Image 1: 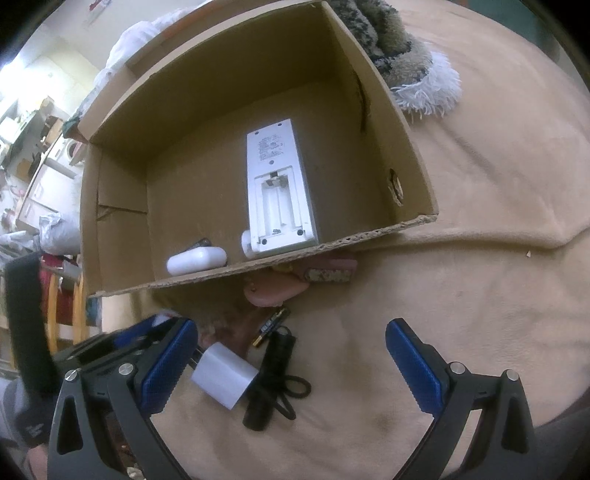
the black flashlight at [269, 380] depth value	153 mm.
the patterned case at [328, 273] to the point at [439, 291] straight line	87 mm.
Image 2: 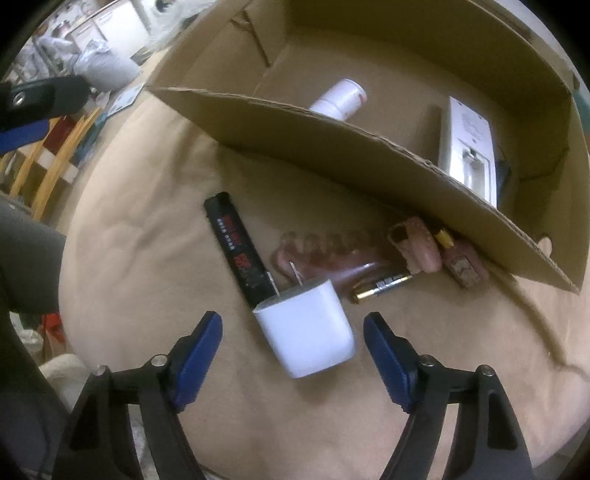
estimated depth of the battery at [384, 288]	134 mm.
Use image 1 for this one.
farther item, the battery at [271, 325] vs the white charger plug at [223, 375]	The battery.
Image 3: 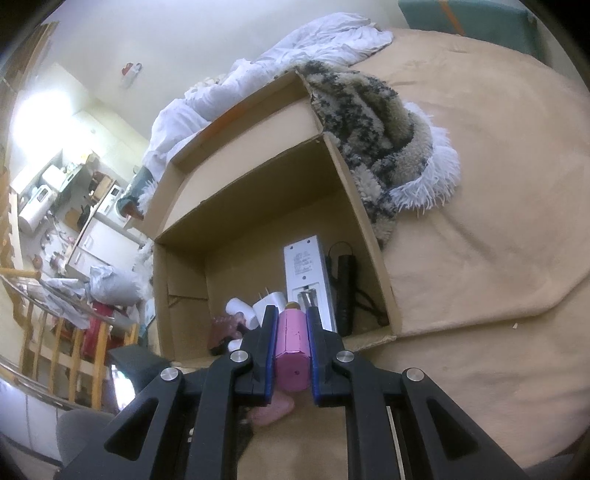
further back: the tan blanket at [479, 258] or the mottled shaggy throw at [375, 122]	The mottled shaggy throw.
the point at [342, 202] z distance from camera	277 mm.
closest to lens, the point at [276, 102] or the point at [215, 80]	The point at [276, 102].
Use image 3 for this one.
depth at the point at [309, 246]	265 mm.
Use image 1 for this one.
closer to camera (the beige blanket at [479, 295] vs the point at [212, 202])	The beige blanket at [479, 295].
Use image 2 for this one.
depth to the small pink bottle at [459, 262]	123 mm.
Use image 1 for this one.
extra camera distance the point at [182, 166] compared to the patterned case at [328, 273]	74 mm.
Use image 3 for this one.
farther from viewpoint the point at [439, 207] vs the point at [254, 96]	The point at [254, 96].
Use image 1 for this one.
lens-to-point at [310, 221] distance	150 mm.
